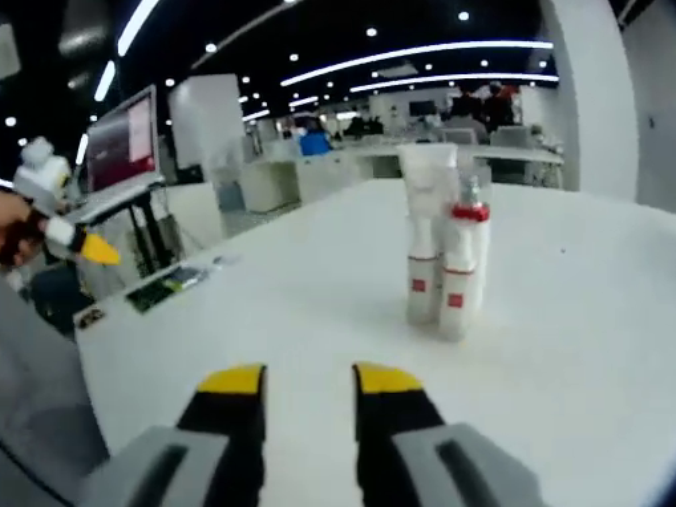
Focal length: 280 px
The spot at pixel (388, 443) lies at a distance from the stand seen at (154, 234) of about 87.4 centimeters.
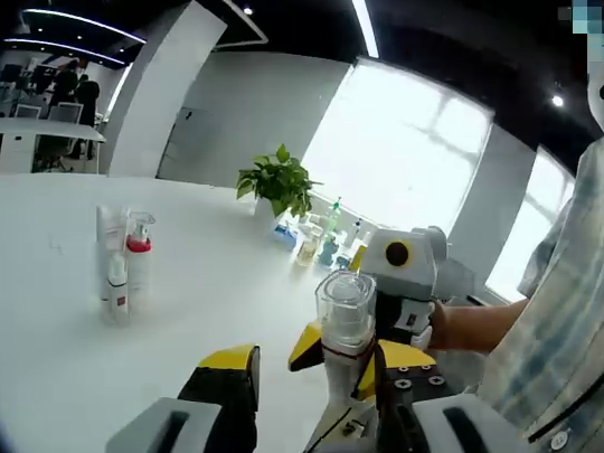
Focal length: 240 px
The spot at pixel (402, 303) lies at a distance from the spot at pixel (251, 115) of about 300.5 centimeters.
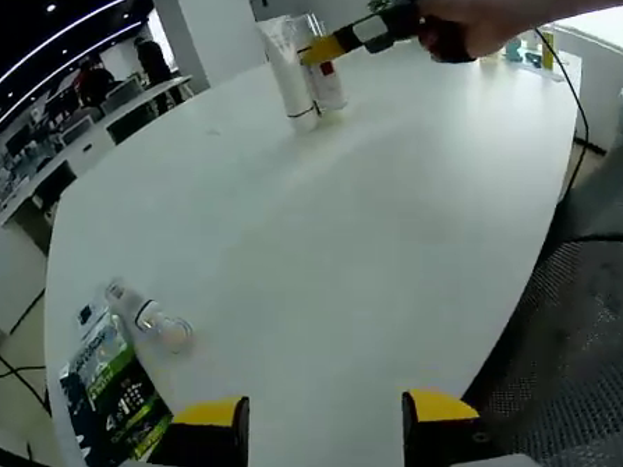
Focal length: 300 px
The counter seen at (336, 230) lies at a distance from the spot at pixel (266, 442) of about 18.1 centimeters.
